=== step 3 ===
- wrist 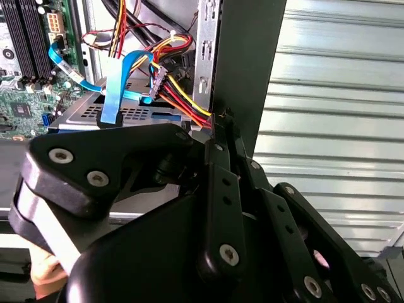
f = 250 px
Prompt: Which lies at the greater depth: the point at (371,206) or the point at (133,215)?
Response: The point at (371,206)

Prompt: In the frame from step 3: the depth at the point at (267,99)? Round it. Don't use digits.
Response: Thirty-five centimetres

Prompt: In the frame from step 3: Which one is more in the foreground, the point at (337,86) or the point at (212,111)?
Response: The point at (212,111)

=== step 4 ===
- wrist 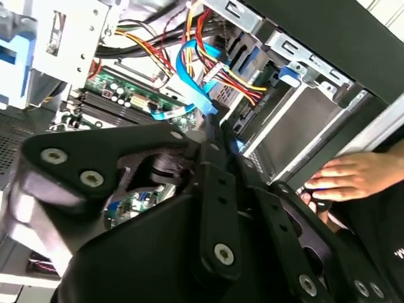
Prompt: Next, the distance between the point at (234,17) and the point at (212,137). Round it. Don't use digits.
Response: Eight centimetres

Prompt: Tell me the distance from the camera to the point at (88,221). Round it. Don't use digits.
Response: Seven centimetres

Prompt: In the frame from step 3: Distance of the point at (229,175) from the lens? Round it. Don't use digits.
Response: Ten centimetres

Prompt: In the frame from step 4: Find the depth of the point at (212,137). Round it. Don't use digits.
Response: Fourteen centimetres

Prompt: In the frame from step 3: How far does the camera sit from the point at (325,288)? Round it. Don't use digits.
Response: Seven centimetres

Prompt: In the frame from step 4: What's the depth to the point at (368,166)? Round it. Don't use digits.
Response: Forty-four centimetres

